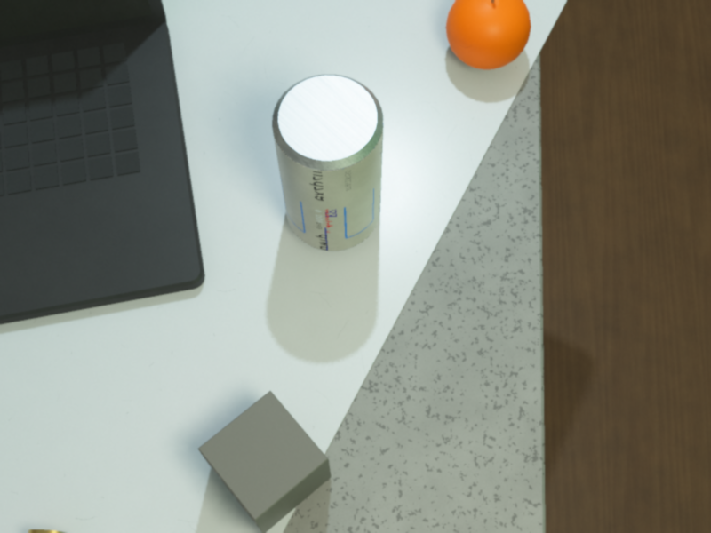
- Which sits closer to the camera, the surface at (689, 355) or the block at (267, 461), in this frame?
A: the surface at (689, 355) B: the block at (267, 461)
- B
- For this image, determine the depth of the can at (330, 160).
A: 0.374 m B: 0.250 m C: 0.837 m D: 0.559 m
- D
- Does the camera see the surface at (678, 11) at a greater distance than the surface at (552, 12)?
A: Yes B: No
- A
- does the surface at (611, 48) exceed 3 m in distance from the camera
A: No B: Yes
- A
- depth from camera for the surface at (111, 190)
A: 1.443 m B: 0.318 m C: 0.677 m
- C
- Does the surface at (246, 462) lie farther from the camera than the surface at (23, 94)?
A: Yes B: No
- B
